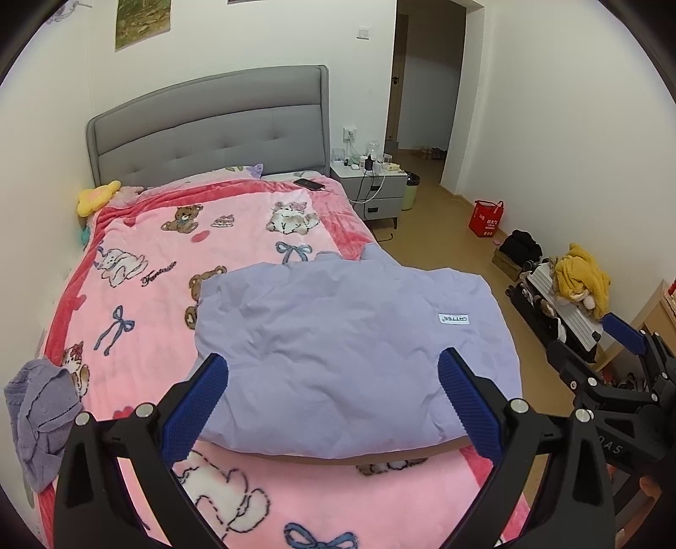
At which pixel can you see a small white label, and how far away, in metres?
(452, 320), 0.434 metres

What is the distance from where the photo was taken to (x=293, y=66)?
1.15m

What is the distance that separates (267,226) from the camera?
1.02 metres

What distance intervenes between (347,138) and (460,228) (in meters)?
1.22

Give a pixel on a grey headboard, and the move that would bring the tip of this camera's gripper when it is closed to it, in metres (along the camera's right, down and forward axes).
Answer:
(211, 131), offset (-0.713, -0.935, 1.075)

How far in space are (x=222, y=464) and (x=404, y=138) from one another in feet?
12.63

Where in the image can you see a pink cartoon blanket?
(148, 262)

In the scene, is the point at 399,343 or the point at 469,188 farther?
the point at 469,188

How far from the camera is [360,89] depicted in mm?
1411

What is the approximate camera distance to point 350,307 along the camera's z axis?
1.432 feet

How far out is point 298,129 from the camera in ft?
4.45

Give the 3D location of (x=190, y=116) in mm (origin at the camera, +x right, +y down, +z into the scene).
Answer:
(-837, -990, 1111)

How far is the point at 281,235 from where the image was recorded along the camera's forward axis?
985mm

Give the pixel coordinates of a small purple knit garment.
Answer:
(38,418)

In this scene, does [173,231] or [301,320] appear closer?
[301,320]

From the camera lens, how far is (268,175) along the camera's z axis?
144.0cm

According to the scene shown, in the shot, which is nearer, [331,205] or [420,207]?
[331,205]

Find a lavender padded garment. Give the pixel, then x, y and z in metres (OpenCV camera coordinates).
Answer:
[347,355], at (0.020, 0.105, 0.382)

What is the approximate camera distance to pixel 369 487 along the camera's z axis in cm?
38.2

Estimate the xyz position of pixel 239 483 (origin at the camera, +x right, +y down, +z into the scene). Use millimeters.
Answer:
(-182, 382, 369)

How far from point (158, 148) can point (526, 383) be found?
246.5cm

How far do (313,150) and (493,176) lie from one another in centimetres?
170.2
